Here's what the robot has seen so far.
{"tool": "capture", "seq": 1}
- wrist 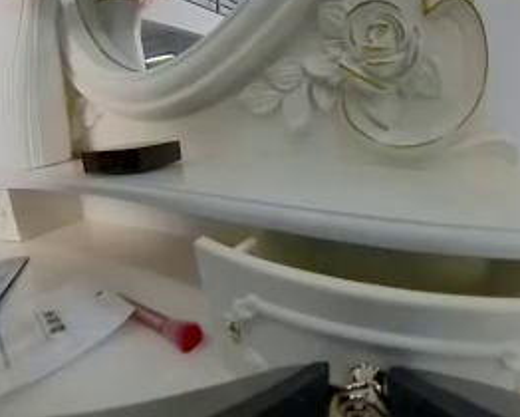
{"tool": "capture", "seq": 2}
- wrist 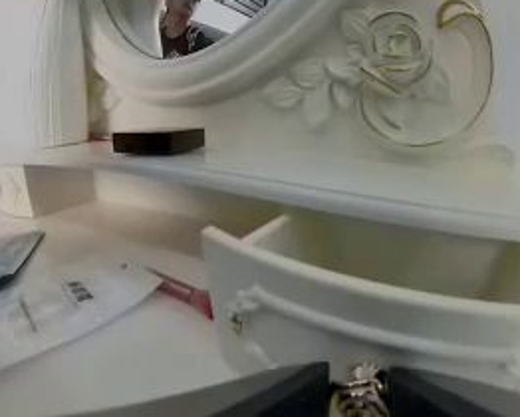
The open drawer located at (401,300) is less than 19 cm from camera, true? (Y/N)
Y
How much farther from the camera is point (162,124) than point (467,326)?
Close to 29.9 cm.
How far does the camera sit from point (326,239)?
The camera is 18.2 cm from point (326,239).
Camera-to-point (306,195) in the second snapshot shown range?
15.9 cm, roughly.
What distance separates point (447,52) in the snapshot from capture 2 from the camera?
Close to 19.6 cm.
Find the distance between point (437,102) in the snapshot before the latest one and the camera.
Close to 18.8 cm.
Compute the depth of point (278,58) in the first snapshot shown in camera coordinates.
Its depth is about 25.3 cm.
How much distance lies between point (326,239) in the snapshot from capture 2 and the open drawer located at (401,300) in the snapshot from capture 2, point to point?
That's roughly 9.1 cm.
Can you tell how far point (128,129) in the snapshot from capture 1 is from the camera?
That's 37.5 cm.
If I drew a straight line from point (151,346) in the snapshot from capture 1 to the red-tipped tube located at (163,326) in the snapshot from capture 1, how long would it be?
I'd say 1.5 cm.
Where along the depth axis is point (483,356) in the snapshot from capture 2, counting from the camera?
It's roughly 7.9 cm from the lens.
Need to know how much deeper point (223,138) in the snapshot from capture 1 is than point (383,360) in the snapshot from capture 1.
Around 20.9 cm deeper.
